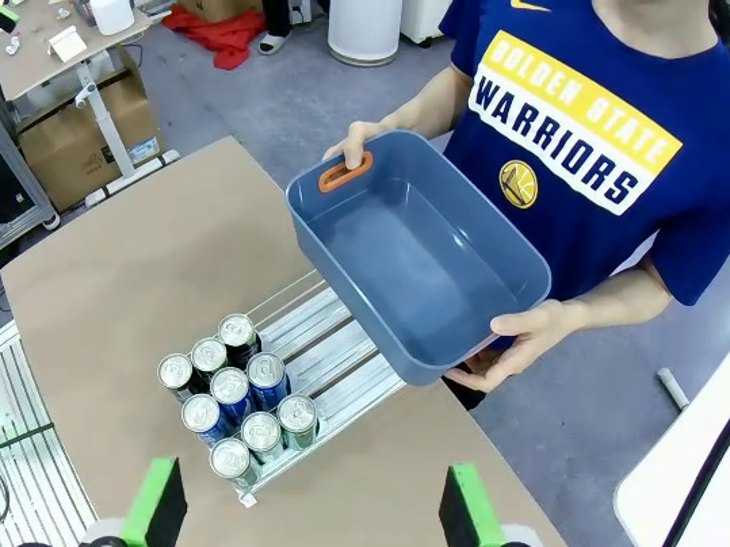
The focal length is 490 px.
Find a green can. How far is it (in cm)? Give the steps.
Pixel: (298, 413)
Opposite edges: (282, 427), (317, 415)
Span in the image = sqrt((317 - 282)^2 + (427 - 415)^2) = 37 px
Actual span: about 4.7 cm
Depth = focal length * actual span / span in the image = 490 * 4.7 / 37 = 62.2 cm
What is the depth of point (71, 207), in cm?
203.1
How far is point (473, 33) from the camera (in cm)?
54.0
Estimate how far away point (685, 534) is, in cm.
65.0
